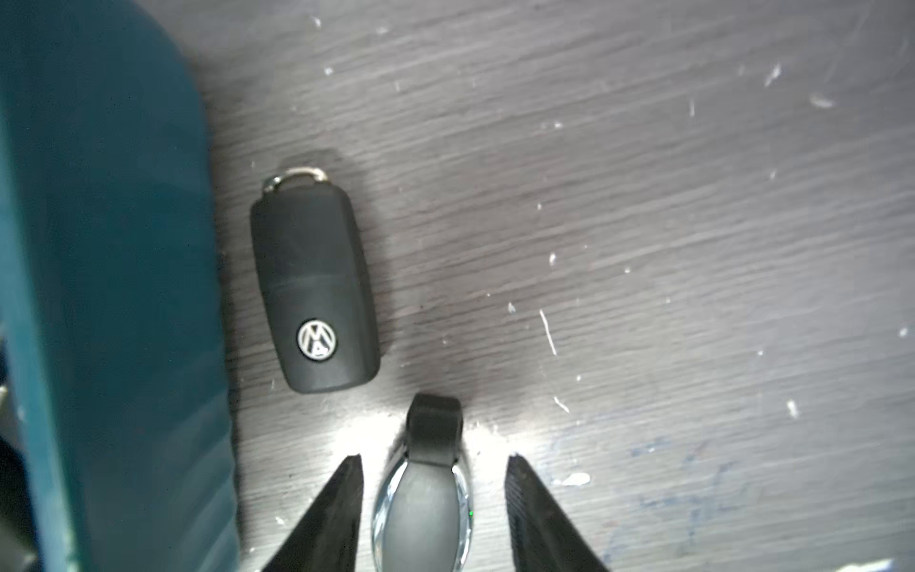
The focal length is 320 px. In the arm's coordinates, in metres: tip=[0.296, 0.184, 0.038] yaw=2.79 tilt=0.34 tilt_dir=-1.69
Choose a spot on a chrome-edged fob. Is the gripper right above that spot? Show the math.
Chrome-edged fob: at (424, 511)
Spot straight below the gripper: (449, 445)
Offset right in the image: about -0.008 m
Offset up in the image: about -0.020 m
Image right, in the arm's axes = (cos(yaw), sin(yaw)) = (cos(2.79), sin(2.79)) = (-0.939, 0.344)
Image up, in the arm's axes = (-sin(yaw), cos(yaw)) = (-0.344, -0.939)
Move = offset right * image right + offset up * image up = -0.008 * (-0.939, 0.344) + (-0.020) * (-0.344, -0.939) = (0.014, 0.016) m
Goal = tip + move = (0.296, 0.184) + (0.014, 0.016) = (0.310, 0.200) m
Length of the move = sqrt(0.014^2 + 0.016^2) = 0.021 m
Lined up (within 0.02 m)? 0.021 >= 0.02, so no
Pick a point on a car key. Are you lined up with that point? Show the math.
Car key: at (310, 259)
Spot straight below the gripper: (449, 445)
Offset right in the image: about -0.045 m
Offset up in the image: about 0.058 m
Image right, in the arm's axes = (cos(yaw), sin(yaw)) = (cos(2.79), sin(2.79)) = (-0.939, 0.344)
Image up, in the arm's axes = (-sin(yaw), cos(yaw)) = (-0.344, -0.939)
Move = offset right * image right + offset up * image up = -0.045 * (-0.939, 0.344) + 0.058 * (-0.344, -0.939) = (0.022, -0.070) m
Goal = tip + move = (0.296, 0.184) + (0.022, -0.070) = (0.318, 0.114) m
Length of the move = sqrt(0.022^2 + (-0.070)^2) = 0.073 m
Lined up (within 0.02 m)? 0.073 >= 0.02, so no
